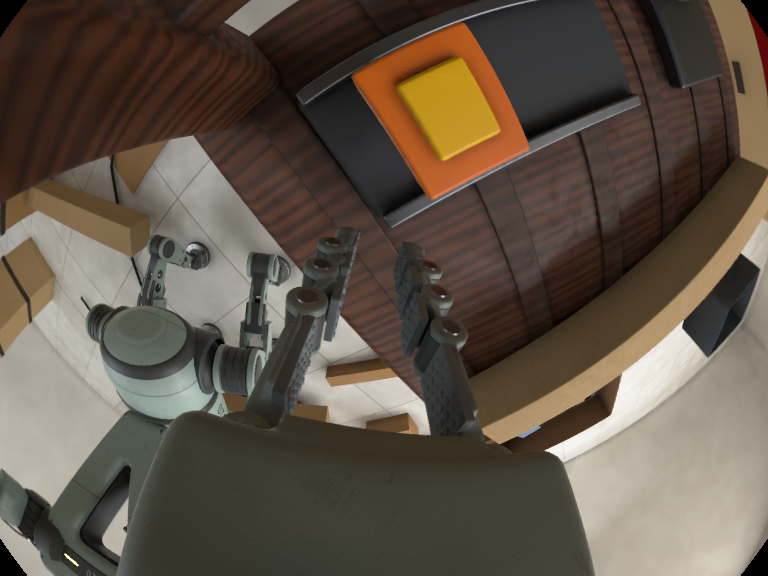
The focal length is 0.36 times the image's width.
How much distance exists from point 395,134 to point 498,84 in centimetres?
4.6

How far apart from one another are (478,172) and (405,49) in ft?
0.185

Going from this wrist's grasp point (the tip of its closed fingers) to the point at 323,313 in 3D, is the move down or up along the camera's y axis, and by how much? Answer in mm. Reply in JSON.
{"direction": "down", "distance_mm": 20}

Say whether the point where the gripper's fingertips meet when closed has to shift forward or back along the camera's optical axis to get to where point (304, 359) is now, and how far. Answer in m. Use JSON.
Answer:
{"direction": "back", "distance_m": 0.070}

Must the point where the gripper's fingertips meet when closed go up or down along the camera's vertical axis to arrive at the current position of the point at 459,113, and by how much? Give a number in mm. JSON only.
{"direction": "up", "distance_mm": 52}

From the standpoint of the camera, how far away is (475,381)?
0.990 feet

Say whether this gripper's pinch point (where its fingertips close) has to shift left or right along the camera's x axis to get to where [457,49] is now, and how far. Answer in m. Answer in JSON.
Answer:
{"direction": "right", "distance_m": 0.031}

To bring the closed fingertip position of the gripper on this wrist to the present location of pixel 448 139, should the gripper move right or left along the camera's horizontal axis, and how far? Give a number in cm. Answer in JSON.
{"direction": "right", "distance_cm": 2.8}

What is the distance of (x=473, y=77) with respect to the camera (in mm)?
76

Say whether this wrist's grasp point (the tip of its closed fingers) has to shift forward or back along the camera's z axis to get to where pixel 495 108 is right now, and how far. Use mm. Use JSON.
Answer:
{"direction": "back", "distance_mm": 64}

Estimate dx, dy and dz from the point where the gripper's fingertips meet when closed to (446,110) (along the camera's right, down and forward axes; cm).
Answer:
(2.6, -5.2, -6.6)

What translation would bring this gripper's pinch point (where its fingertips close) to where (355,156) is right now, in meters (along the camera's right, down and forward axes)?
(-0.013, -0.069, 0.007)

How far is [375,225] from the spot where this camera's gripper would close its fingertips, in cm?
6.8

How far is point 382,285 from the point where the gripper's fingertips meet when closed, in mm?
87

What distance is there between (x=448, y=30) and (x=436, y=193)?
2.66 inches

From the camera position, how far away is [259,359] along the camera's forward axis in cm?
45.5

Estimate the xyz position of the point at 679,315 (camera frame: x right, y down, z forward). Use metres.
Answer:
(0.338, 0.031, 0.184)

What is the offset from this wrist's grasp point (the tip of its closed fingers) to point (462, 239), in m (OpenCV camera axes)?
(0.068, -0.028, 0.069)

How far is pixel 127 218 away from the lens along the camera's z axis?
55.3 cm

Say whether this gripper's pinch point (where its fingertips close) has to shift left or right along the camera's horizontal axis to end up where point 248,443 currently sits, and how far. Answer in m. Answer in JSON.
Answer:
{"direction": "left", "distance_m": 0.017}
